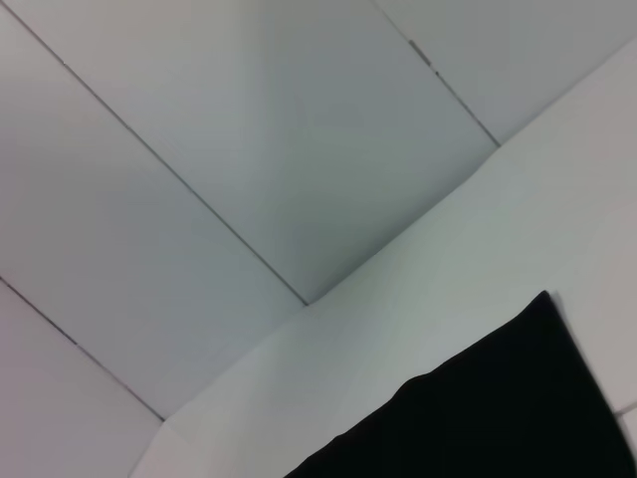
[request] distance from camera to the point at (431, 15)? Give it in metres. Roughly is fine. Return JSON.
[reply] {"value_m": 0.80}
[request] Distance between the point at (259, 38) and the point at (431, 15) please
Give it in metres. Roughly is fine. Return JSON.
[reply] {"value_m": 0.23}
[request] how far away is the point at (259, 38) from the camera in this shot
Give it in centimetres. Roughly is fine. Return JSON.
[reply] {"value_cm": 83}
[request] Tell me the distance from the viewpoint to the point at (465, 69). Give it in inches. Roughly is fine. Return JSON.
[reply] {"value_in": 32}
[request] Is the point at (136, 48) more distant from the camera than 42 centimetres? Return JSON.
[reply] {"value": true}
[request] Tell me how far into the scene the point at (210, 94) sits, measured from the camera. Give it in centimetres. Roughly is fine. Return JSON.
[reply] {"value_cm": 87}
